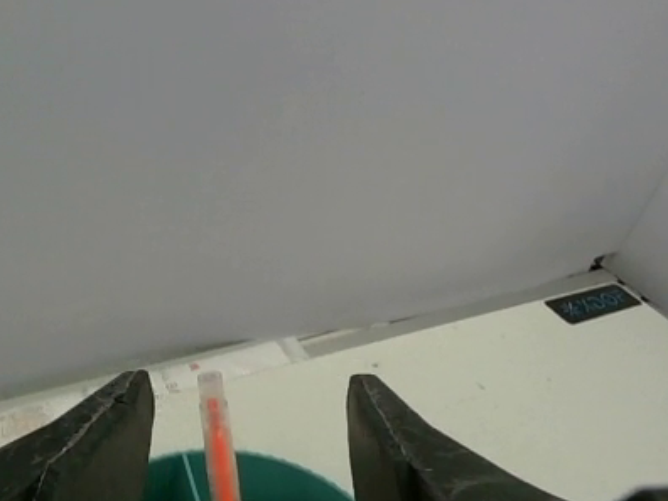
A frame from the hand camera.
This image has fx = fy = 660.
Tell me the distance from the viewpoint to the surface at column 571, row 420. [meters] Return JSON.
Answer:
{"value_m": 0.488}
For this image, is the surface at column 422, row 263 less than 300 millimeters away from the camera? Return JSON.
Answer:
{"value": false}
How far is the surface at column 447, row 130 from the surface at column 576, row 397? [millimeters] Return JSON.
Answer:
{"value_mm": 223}
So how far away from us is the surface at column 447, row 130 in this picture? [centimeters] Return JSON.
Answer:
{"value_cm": 49.1}
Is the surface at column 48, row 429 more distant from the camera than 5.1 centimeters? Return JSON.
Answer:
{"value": true}
